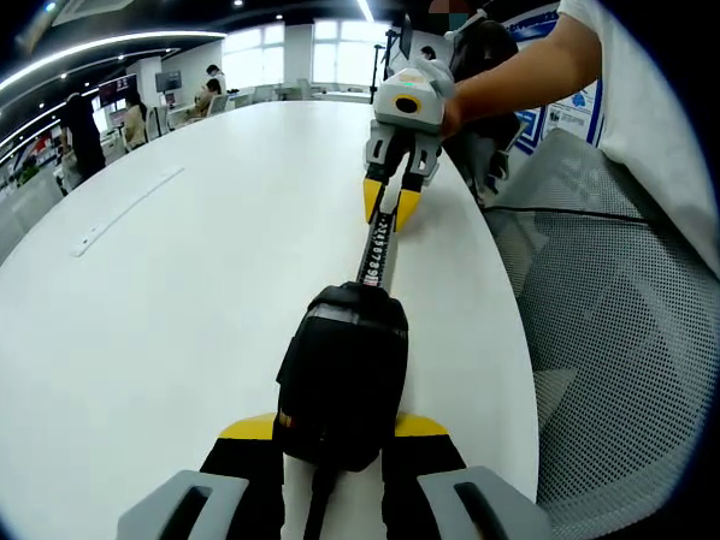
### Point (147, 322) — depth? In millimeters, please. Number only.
161

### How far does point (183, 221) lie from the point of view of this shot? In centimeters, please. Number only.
27.4

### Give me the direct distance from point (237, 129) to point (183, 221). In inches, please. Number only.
24.8

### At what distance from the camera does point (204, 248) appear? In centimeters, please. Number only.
23.9

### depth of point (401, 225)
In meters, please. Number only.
0.272

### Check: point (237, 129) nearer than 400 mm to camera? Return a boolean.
false

